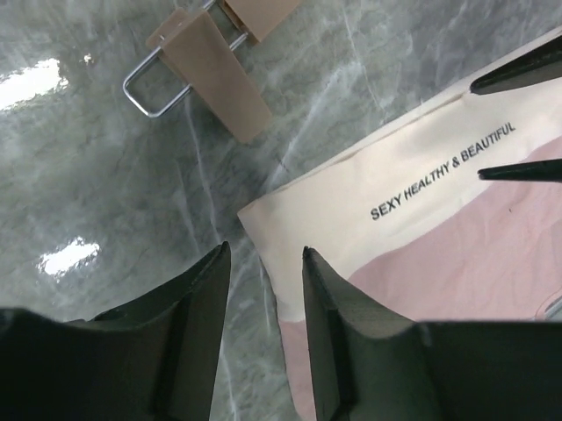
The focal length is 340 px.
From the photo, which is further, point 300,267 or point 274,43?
point 300,267

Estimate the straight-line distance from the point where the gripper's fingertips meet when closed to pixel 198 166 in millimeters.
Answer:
52

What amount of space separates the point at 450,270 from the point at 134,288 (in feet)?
0.730

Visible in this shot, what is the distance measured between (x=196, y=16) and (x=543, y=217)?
1.040 feet

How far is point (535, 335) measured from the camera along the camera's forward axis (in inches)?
1.25

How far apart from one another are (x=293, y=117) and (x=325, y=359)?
12.8cm

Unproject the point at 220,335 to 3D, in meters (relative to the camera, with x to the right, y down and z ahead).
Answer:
(-0.022, 0.046, 0.128)

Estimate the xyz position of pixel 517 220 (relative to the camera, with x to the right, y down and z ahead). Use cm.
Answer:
(19.3, 0.6, 27.6)

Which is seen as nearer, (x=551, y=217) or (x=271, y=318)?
(x=271, y=318)

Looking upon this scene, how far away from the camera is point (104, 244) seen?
154mm

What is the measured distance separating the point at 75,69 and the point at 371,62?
0.138 m

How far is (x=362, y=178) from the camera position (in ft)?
0.653

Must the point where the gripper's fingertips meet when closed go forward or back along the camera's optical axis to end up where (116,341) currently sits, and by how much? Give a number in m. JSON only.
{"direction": "back", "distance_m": 0.100}

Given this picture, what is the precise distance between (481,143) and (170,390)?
0.790 feet

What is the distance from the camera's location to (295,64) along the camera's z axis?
16.3cm

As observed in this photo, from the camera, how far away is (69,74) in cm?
12.9

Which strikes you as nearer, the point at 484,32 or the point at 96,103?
the point at 96,103

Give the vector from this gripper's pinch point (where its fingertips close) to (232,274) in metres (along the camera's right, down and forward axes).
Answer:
(-0.020, 0.016, 0.037)

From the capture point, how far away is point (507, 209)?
265 millimetres

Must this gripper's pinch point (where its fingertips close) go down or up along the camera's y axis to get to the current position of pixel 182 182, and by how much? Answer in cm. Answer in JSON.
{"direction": "up", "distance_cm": 3.2}

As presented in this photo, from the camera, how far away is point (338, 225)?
20.1 cm

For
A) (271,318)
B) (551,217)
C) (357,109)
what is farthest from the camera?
(551,217)

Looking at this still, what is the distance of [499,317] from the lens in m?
0.317

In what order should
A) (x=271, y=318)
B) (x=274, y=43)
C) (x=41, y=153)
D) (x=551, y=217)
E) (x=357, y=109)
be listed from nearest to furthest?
1. (x=41, y=153)
2. (x=274, y=43)
3. (x=357, y=109)
4. (x=271, y=318)
5. (x=551, y=217)

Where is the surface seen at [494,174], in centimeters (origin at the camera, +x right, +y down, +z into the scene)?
(8.7, -1.6, 13.8)

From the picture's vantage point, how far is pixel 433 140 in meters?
0.213

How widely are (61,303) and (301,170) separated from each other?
131 mm
